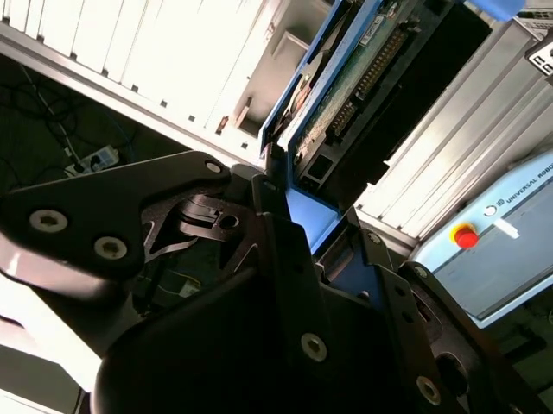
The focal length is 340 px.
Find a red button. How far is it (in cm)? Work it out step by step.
Location: (465, 237)
Edges: (457, 230), (473, 246)
Size in the image = √((473 − 457)² + (246 − 230)²) = 23 px
True size ≈ 3.1 cm
Distance from the camera = focal length × true size ÷ size in the image = 340 × 3.1 ÷ 23 = 45.8 cm
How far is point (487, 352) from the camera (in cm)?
9.6
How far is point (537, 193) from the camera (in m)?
0.476
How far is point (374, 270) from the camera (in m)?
0.106
